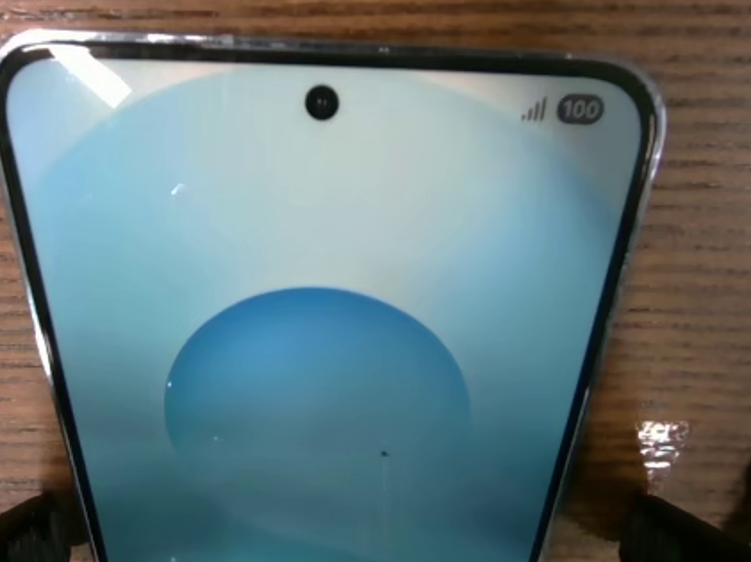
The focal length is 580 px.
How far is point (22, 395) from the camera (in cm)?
8.6
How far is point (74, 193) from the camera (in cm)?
6.7
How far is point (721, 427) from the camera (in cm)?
9.0
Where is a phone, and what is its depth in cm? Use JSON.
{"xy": [323, 220], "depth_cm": 6.9}
